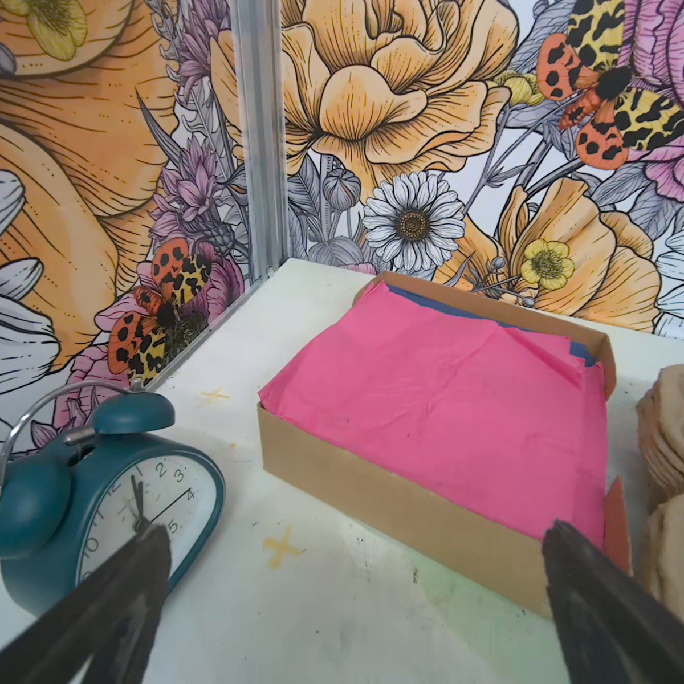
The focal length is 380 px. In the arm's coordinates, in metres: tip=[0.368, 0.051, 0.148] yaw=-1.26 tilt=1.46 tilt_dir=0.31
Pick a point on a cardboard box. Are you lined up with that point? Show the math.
Cardboard box: at (488, 552)
Where the gripper would land if lowered straight down: below the picture
Offset right in the picture ≈ 0.075 m
Offset up in the picture ≈ 0.056 m
Picture right, in the arm's axes = (cos(yaw), sin(yaw)) = (cos(-1.26), sin(-1.26)) = (0.306, -0.952)
Picture up, in the arm's axes = (-sin(yaw), cos(yaw)) = (0.952, 0.306)
Move = offset right · picture right + offset up · picture up = 0.075 · (0.306, -0.952) + 0.056 · (0.952, 0.306) = (0.076, -0.054) m
Goal = tip + move = (0.368, 0.051) + (0.076, -0.054) = (0.444, -0.003) m
Distance to move = √(0.076² + (-0.054)²) = 0.093 m
Lined up (within 0.02 m)? 0.093 ≥ 0.02, so no
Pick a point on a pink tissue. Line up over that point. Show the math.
Pink tissue: at (465, 402)
Where the gripper would land if lowered straight down: below the picture
Offset right in the picture ≈ 0.083 m
Offset up in the picture ≈ 0.150 m
Picture right, in the arm's axes = (cos(yaw), sin(yaw)) = (cos(-1.26), sin(-1.26)) = (0.306, -0.952)
Picture up, in the arm's axes = (-sin(yaw), cos(yaw)) = (0.952, 0.306)
Move = offset right · picture right + offset up · picture up = 0.083 · (0.306, -0.952) + 0.150 · (0.952, 0.306) = (0.168, -0.033) m
Goal = tip + move = (0.368, 0.051) + (0.168, -0.033) = (0.536, 0.018) m
Distance to move = √(0.168² + (-0.033)²) = 0.171 m
Already lined up (within 0.02 m)? 0.171 ≥ 0.02, so no
